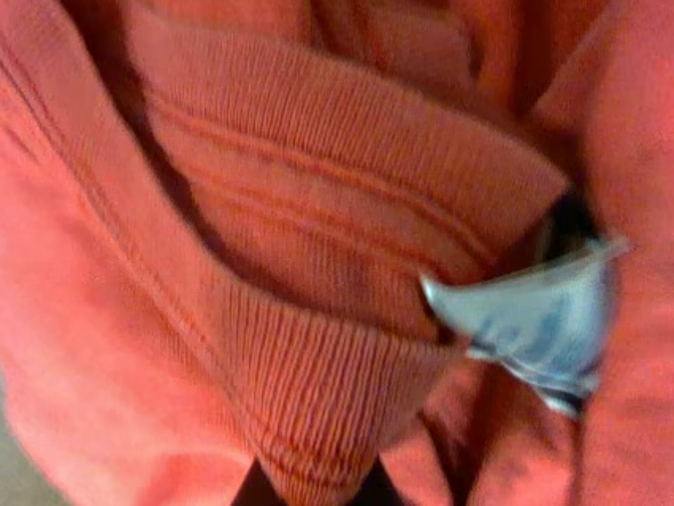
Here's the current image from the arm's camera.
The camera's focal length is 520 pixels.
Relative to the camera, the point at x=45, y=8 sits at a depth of 15.6 centimetres.
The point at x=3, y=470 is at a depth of 19.6 centimetres.
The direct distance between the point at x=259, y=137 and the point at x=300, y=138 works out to 1.2 centimetres.
